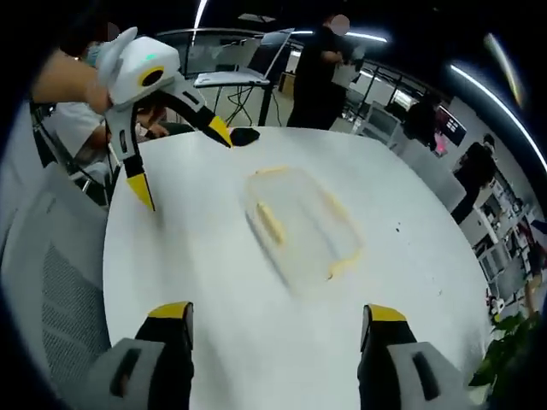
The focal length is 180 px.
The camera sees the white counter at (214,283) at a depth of twenty-two centimetres.
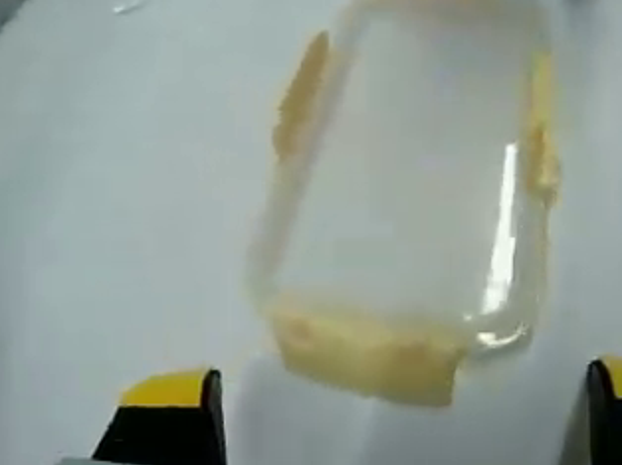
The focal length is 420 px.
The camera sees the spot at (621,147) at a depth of thirteen centimetres.
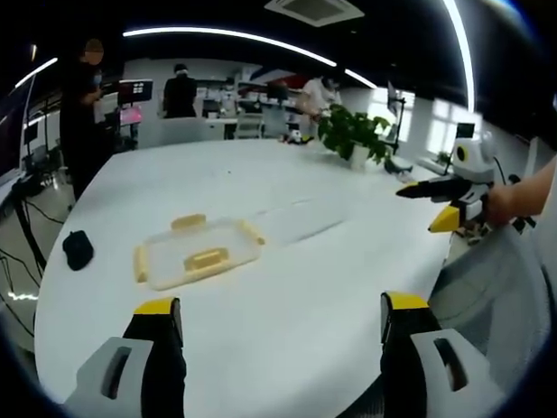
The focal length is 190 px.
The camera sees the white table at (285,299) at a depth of twenty-two centimetres.
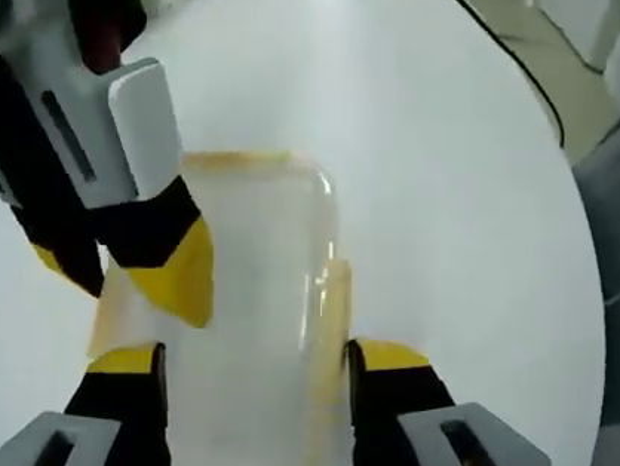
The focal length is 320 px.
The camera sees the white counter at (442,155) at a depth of twenty-four centimetres.
